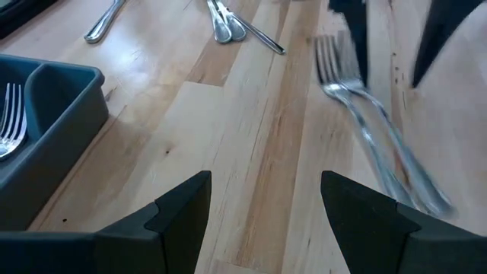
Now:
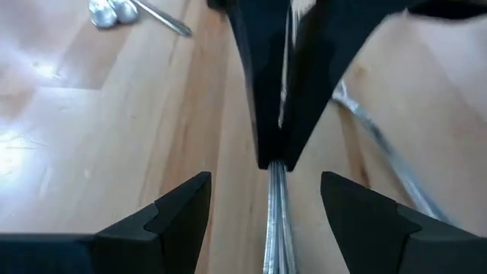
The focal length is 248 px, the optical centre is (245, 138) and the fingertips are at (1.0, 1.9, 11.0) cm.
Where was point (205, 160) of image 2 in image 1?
[292, 142]
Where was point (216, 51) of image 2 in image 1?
[302, 67]
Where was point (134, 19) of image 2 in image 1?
[243, 37]
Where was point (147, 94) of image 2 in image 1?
[253, 94]
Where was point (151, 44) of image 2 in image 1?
[255, 57]
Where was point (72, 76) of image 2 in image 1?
[203, 76]
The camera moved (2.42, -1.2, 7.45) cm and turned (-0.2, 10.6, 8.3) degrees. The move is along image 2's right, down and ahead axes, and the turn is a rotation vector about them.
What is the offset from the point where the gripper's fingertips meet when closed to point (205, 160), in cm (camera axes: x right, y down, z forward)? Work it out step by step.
In image 1: (292, 142)
Lens distortion: small
Corrected for the turn = (292, 142) rotated by (0.2, -10.6, -8.3) degrees = (246, 138)
Disparity in x = 246 - 205 = 41 px
Pixels from centre = 246 - 245 = 1 px
Depth = (focal length * move right - pixels from centre * move ahead) / disparity = (248 * 2.42 - 1 * 7.45) / 41 = (600.16 - 7.45) / 41 = 592.71 / 41 = 14.5 cm
Right of the camera = (x - centre x) * depth / focal length = (205 - 245) * 14.5 / 248 = -2.3 cm
Down from the camera = (y - centre y) * depth / focal length = (160 - 138) * 14.5 / 248 = 1.3 cm
Offset = (right, down, depth) - fingertips = (-2.3, 1.3, 14.5) - (1.0, 1.9, 11.0) = (-3.3, -0.6, 3.5) cm
If I closed now, would that point be between the fingertips? no
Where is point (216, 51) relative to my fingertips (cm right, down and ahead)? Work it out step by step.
In image 1: (302, 67)
Lens distortion: small
Corrected for the turn = (302, 67) rotated by (0.2, -10.6, -8.3) degrees = (245, 63)
Disparity in x = 245 - 216 = 29 px
Pixels from centre = 245 - 245 = 0 px
Depth = (focal length * move right - pixels from centre * move ahead) / disparity = (248 * 2.42 - 0 * 7.45) / 29 = (600.16 - 0) / 29 = 600.16 / 29 = 20.7 cm
Right of the camera = (x - centre x) * depth / focal length = (216 - 245) * 20.7 / 248 = -2.4 cm
Down from the camera = (y - centre y) * depth / focal length = (51 - 138) * 20.7 / 248 = -7.3 cm
Offset = (right, down, depth) - fingertips = (-2.4, -7.3, 20.7) - (1.0, 1.9, 11.0) = (-3.4, -9.2, 9.7) cm
If I closed now, would that point be between the fingertips? no
